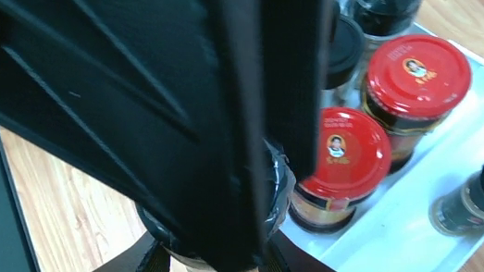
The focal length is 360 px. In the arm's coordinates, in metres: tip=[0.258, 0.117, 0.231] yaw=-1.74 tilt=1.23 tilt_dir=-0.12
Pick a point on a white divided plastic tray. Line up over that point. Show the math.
White divided plastic tray: pixel (390, 250)
Going straight down, the gripper lands at: (216, 228)
Offset right in the image ≈ 0.136 m
Offset up in the image ≈ 0.022 m, ignoring height (the point only appears below the landing spot because of the viewpoint)
Image right, in the arm's axes = (cos(yaw), sin(yaw)) = (cos(-1.74), sin(-1.74)) = (-0.168, -0.986)
Image up, in the arm's axes = (-sin(yaw), cos(yaw)) = (0.986, -0.168)
Move = offset right · image right + offset up · image up = 0.136 · (-0.168, -0.986) + 0.022 · (0.986, -0.168) = (-0.001, -0.138) m
Target = tip + move = (0.258, 0.117) + (-0.001, -0.138) = (0.257, -0.021) m
Distance to move = √((-0.001)² + (-0.138)²) = 0.138 m
Lined up already (within 0.02 m)? 0.138 ≥ 0.02, so no
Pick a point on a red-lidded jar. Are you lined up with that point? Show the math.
Red-lidded jar: pixel (353, 148)
Going straight down, the gripper lands at: (216, 228)
Offset right in the image ≈ 0.079 m
Offset up in the image ≈ 0.067 m
Image right, in the arm's axes = (cos(yaw), sin(yaw)) = (cos(-1.74), sin(-1.74)) = (-0.168, -0.986)
Image up, in the arm's axes = (-sin(yaw), cos(yaw)) = (0.986, -0.168)
Move = offset right · image right + offset up · image up = 0.079 · (-0.168, -0.986) + 0.067 · (0.986, -0.168) = (0.053, -0.089) m
Target = tip + move = (0.258, 0.117) + (0.053, -0.089) = (0.311, 0.028) m
Distance to move = √(0.053² + (-0.089)²) = 0.104 m
Lined up (within 0.02 m)? 0.104 ≥ 0.02, so no
